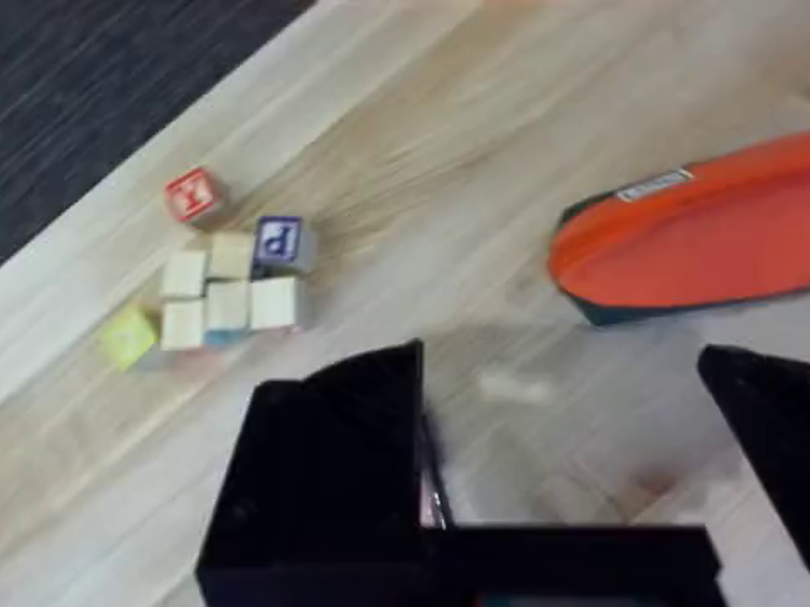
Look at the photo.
<question>the lettered block at pixel (284, 235) how wide
In inches, please.</question>
<answer>1.4 in</answer>
<question>Find the depth of the lettered block at pixel (284, 235). In inches, please.</question>
<answer>15.3 in</answer>
